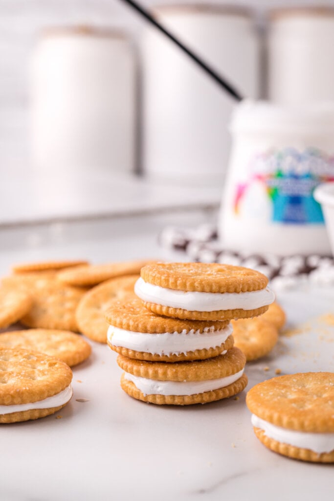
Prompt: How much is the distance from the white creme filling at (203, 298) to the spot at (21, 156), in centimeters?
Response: 69.7 centimetres

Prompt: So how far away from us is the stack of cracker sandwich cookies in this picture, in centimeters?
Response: 36.7 centimetres

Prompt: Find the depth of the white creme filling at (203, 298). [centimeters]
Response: 36.2 centimetres

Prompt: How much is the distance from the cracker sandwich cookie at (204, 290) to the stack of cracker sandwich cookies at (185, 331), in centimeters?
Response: 1.7 centimetres

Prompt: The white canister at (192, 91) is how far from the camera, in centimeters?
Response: 97.1 centimetres

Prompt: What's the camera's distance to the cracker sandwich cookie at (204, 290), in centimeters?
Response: 36.2 centimetres

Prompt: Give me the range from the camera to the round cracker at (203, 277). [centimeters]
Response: 37.1 centimetres

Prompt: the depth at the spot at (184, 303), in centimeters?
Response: 36.4 centimetres

